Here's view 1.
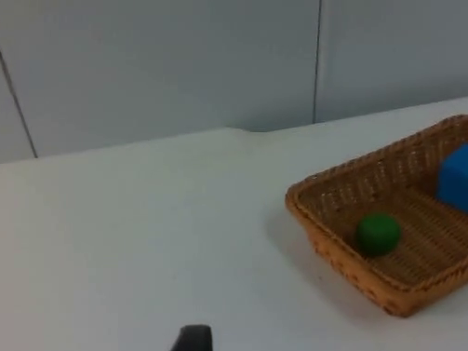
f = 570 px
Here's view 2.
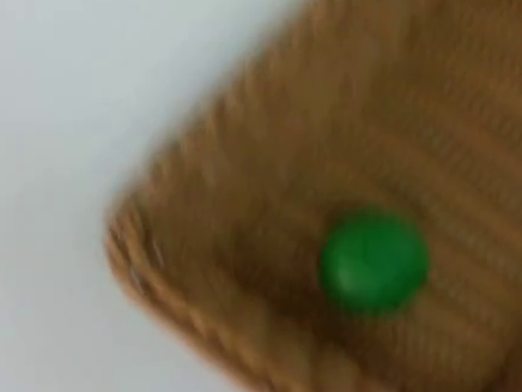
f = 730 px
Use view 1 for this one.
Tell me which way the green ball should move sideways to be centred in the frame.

left

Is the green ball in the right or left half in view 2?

right

